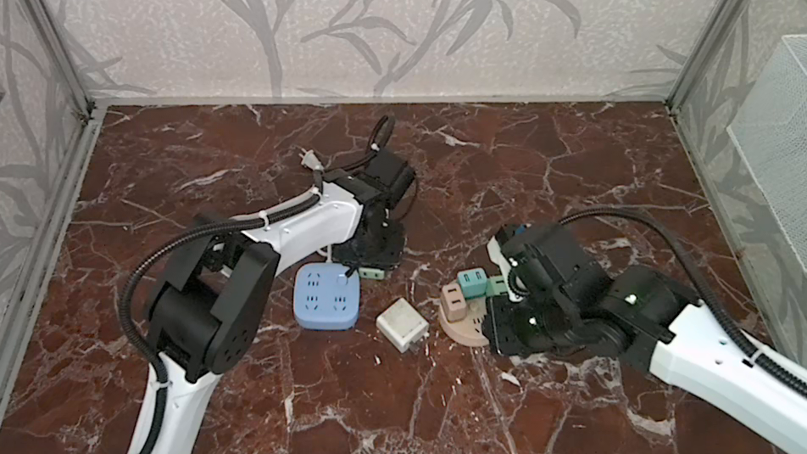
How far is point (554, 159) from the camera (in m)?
1.155
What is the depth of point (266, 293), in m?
0.574
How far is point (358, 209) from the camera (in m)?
0.726
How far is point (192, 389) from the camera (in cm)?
57.7
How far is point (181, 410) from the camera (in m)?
0.591
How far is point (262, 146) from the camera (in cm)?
117.9
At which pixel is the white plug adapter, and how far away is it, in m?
(401, 322), 0.915 m
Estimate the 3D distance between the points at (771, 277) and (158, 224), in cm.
102.1
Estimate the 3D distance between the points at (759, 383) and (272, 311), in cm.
65.5
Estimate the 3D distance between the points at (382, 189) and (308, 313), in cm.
24.2
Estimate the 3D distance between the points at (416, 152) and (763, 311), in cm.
62.4
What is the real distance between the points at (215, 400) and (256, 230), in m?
0.396
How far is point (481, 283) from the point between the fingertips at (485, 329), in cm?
12.0
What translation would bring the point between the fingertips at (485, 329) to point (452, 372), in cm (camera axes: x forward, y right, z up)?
10.7, -2.5, -9.0
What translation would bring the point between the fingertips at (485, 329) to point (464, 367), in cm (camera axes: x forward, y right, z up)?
11.3, -0.6, -8.6
